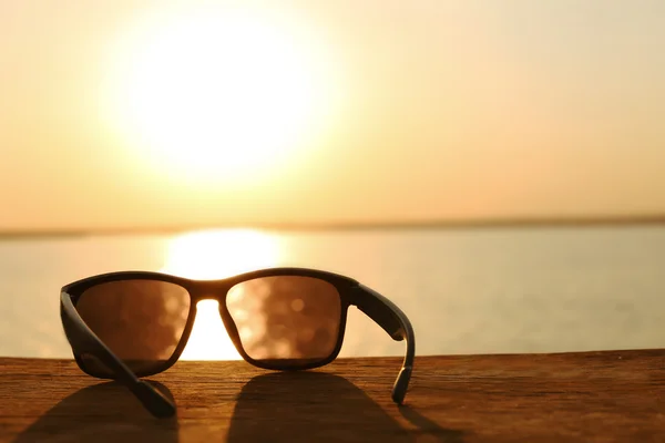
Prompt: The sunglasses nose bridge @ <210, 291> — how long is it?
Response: 1.9 centimeters.

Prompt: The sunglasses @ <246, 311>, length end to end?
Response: 16.2 centimeters.

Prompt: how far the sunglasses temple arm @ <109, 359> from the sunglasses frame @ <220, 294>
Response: 9.4 centimeters.

